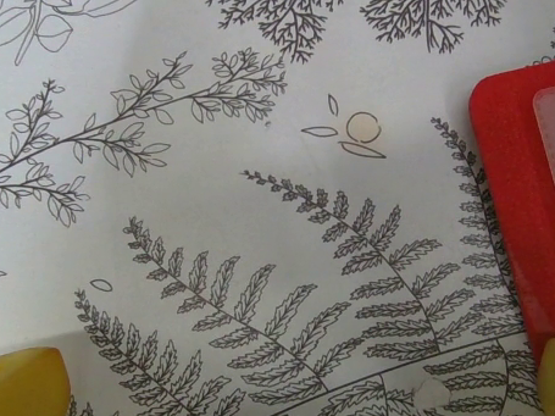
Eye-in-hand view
- How far is the surface at [9, 109] from me, looking through this camera?
- 11.5cm
- Estimate the real-world distance between the surface at [226, 157] and the surface at [4, 14].
- 6.9cm
- Range to the surface at [226, 157]?
- 10.8cm
- Along the viewing direction, how far away is the surface at [325, 225]?
- 10.4cm
- How far from the camera would you say the surface at [405, 249] is?
- 10.1cm
- how far away is the surface at [4, 14] from the camera in this shot
- 11.8cm
